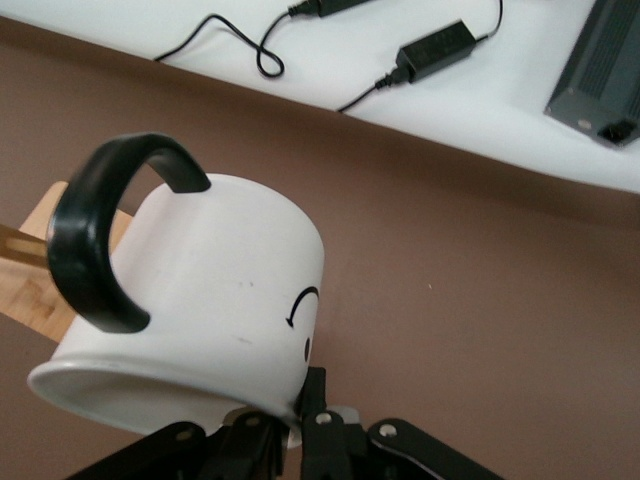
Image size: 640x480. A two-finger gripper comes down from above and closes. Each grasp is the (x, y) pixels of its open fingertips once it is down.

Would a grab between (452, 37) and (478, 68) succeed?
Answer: No

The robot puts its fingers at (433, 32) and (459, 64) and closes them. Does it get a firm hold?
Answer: Yes

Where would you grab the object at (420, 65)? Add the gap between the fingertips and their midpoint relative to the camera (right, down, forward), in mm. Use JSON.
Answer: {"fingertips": [[427, 30], [435, 81]], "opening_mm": 86, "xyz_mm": [155, -270, 550]}

